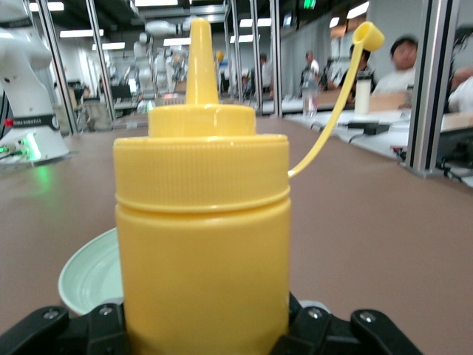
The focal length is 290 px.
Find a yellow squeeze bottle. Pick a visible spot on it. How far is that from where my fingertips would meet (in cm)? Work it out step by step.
Where the fingertips would meet: pixel (219, 282), depth ≈ 16.4 cm
Yellow squeeze bottle: pixel (204, 203), depth ≈ 7.9 cm
Forward = object depth - fingertip depth = 7.9 - 16.4 = -8.5 cm
Right of the fingertips ≈ 0.1 cm
Down from the fingertips ≈ -5.3 cm
Total distance = √(forward² + right² + down²) = √((-8.5)² + 0.1² + (-5.3)²) = 10.0 cm
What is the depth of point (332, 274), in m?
0.290
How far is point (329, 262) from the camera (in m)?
0.308
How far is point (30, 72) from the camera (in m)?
0.873
